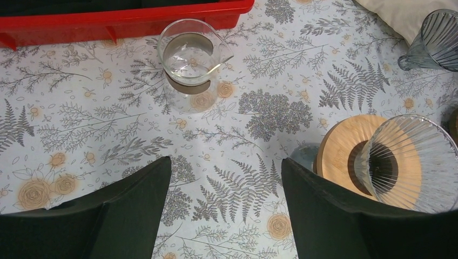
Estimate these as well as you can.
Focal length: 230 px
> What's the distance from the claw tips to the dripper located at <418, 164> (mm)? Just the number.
242
